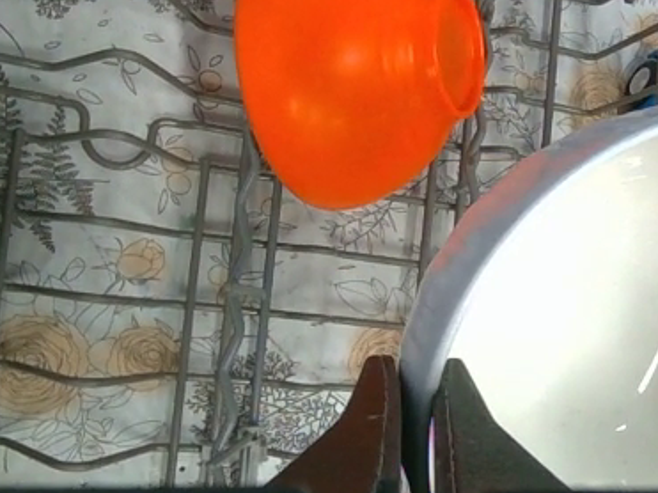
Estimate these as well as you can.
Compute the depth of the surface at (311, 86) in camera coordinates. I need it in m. 0.253
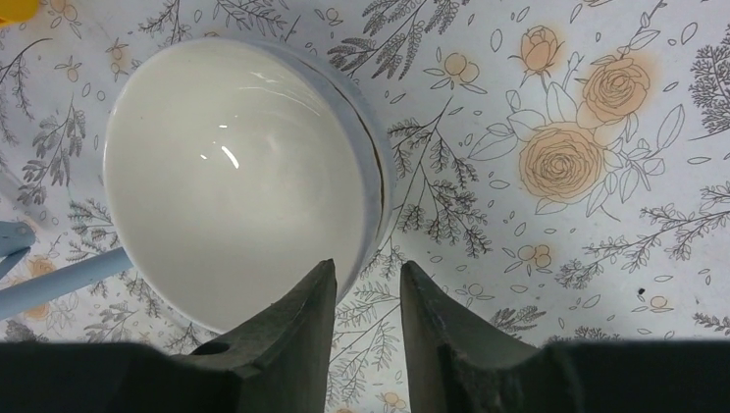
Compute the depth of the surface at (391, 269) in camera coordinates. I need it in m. 0.256
